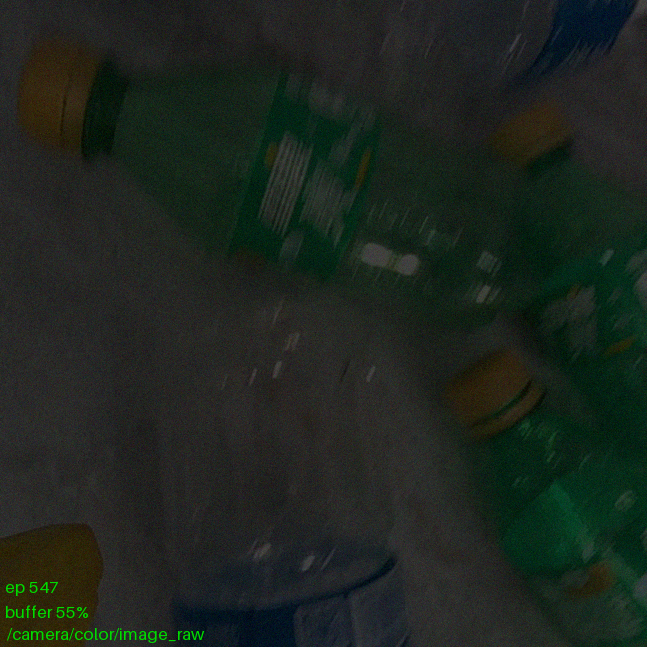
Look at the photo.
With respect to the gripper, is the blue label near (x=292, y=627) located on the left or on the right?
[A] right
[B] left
B
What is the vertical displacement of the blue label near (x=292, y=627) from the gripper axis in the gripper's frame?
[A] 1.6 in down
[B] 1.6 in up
A
